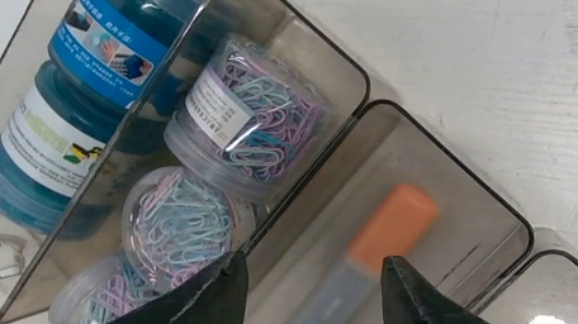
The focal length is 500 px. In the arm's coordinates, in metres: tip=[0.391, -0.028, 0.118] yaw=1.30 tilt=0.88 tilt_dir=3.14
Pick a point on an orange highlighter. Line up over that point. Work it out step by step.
Orange highlighter: at (406, 214)
Going straight down, the gripper lands at: (374, 238)
Error right in the image ≈ 0.015 m
Error up in the image ≈ 0.011 m
Image right, in the arm's axes = (cos(yaw), sin(yaw)) = (cos(1.30), sin(1.30)) = (0.267, 0.964)
Image up, in the arm's axes = (-sin(yaw), cos(yaw)) = (-0.964, 0.267)
Move = error right × image right + error up × image up = 0.015 × (0.267, 0.964) + 0.011 × (-0.964, 0.267) = (-0.007, 0.017) m
New position = tip + move = (0.391, -0.028) + (-0.007, 0.017) = (0.384, -0.011) m
Length of the move = √((-0.007)² + 0.017²) = 0.018 m
Lined up to begin with (within 0.02 m)? 0.018 < 0.02, so yes
